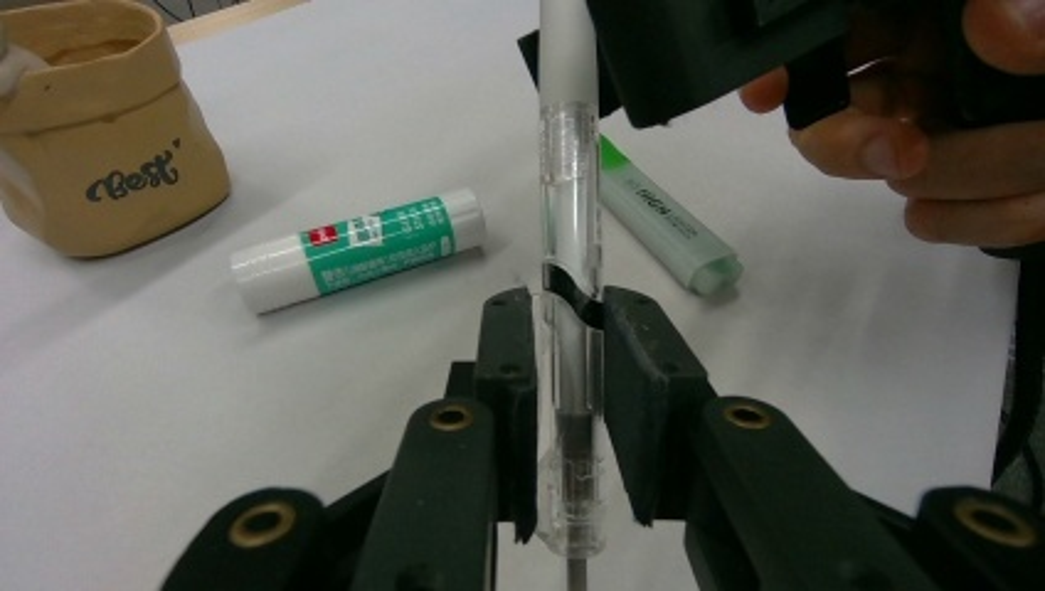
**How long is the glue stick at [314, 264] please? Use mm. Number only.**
95

